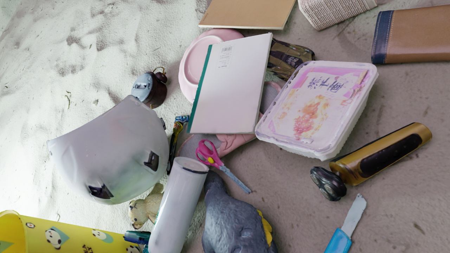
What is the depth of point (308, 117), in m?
0.470
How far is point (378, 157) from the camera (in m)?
0.424
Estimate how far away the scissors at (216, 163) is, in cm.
59.2
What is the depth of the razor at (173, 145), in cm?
72.7
